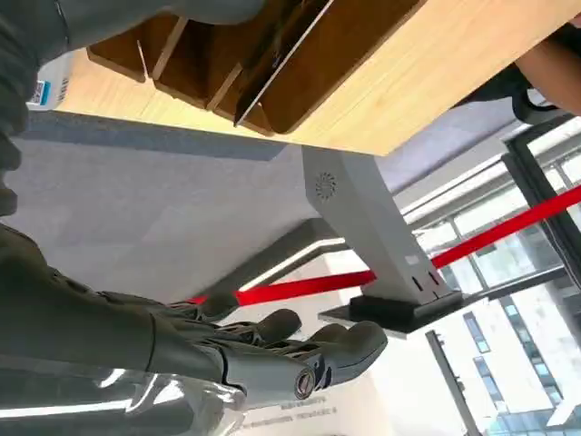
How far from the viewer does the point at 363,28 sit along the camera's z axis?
0.467 feet

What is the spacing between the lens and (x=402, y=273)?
3.599ft

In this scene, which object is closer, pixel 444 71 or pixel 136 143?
pixel 444 71

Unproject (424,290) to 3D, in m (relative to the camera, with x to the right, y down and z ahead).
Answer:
(0.370, 0.200, 1.096)

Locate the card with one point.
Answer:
[280,64]

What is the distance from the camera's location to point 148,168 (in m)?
1.892

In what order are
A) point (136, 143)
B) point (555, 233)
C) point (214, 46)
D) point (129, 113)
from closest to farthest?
1. point (214, 46)
2. point (129, 113)
3. point (136, 143)
4. point (555, 233)

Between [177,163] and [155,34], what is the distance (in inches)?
73.52

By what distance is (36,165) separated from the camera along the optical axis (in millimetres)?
1629

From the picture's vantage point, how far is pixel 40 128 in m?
1.456

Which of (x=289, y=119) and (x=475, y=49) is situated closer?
(x=289, y=119)

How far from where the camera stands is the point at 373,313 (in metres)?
1.104

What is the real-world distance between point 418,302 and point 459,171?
6.417ft

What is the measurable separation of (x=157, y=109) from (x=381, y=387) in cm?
256.8

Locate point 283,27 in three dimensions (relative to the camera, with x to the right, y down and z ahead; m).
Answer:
(-0.002, -0.061, 0.126)

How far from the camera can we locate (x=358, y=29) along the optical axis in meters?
0.144

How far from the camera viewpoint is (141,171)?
6.216 ft

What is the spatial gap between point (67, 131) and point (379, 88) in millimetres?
1471
